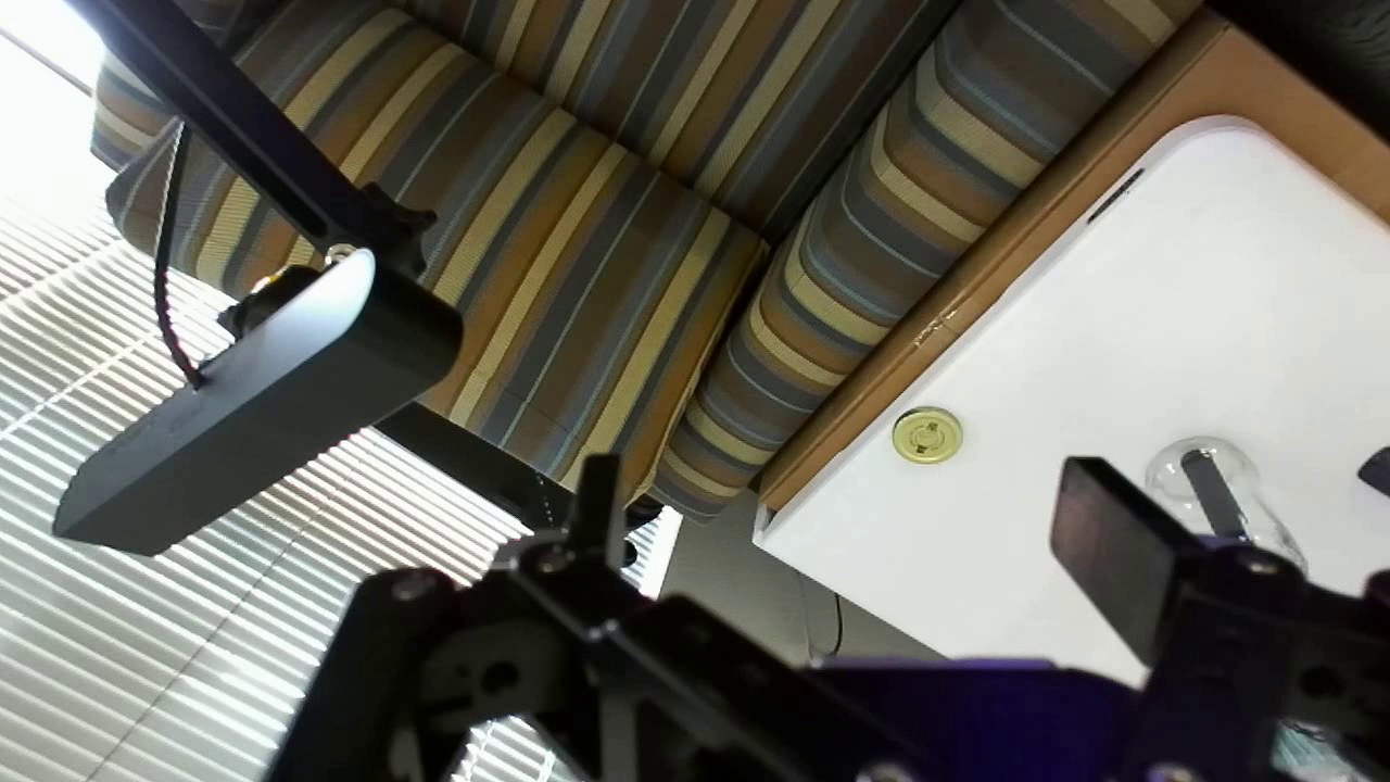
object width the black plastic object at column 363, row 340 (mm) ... 39
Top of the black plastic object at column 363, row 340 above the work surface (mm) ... 548
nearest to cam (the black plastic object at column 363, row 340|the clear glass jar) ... black plastic object
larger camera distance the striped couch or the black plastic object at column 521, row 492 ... black plastic object
